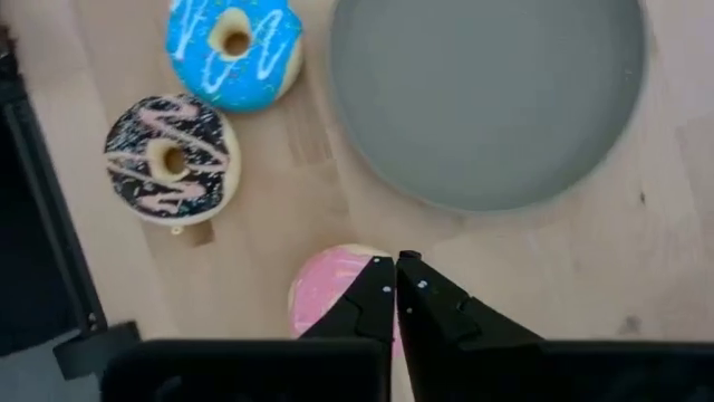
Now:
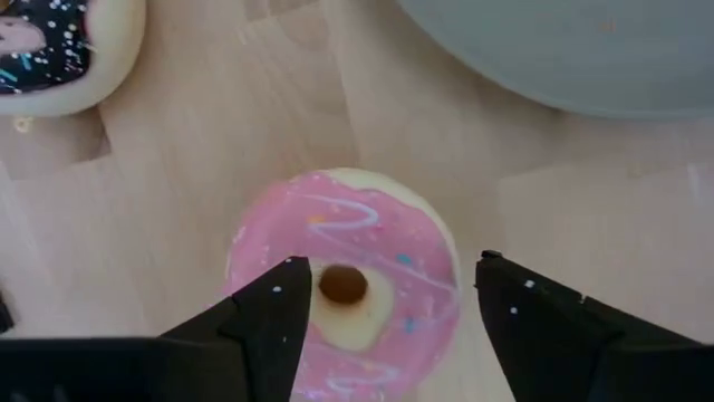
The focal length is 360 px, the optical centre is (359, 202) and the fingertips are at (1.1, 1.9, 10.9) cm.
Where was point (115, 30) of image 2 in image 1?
[232, 183]
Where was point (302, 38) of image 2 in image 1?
[324, 176]
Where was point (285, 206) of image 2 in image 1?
[323, 265]
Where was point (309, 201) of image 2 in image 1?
[336, 262]
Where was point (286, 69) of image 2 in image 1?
[315, 193]
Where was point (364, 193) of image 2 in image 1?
[362, 257]
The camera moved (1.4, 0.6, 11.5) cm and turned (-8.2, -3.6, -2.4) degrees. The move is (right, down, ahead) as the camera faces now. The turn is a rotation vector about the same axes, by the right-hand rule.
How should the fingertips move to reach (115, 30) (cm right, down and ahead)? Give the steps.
In image 1: (232, 183)
Lens distortion: small
Without the rotation = (232, 183) rotated by (8.2, 3.6, 2.4) degrees = (257, 127)
Disparity in x = 257 − 115 = 142 px
Pixels from centre = 257 − 359 = -102 px
Depth = (focal length × move right − pixels from centre × move ahead) / disparity = (360 × 1.4 − (-102) × 11.5) / 142 = (504 − (-1173)) / 142 = 1677 / 142 = 11.8 cm
Right of the camera = (x − centre x) × depth / focal length = (115 − 359) × 11.8 / 360 = -8.0 cm
Down from the camera = (y − centre y) × depth / focal length = (30 − 202) × 11.8 / 360 = -5.6 cm
From the fingertips = (right, down, depth) − fingertips = (-8.0, -5.6, 11.8) − (1.1, 1.9, 10.9) = (-9.1, -7.5, 0.9) cm
Is that point where the fingertips would close? no
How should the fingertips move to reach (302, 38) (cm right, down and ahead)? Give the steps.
In image 1: (324, 176)
Lens distortion: small
Without the rotation = (324, 176) rotated by (8.2, 3.6, 2.4) degrees = (348, 123)
Disparity in y = 123 − 38 = 85 px
Pixels from centre = 123 − 202 = -79 px
Depth = (focal length × move down − pixels from centre × move ahead) / disparity = (360 × 0.6 − (-79) × 11.5) / 85 = (216 − (-908.5)) / 85 = 1124.5 / 85 = 13.2 cm
Right of the camera = (x − centre x) × depth / focal length = (302 − 359) × 13.2 / 360 = -2.1 cm
Down from the camera = (y − centre y) × depth / focal length = (38 − 202) × 13.2 / 360 = -6.0 cm
From the fingertips = (right, down, depth) − fingertips = (-2.1, -6.0, 13.2) − (1.1, 1.9, 10.9) = (-3.2, -7.9, 2.3) cm
Is that point where the fingertips would close? no
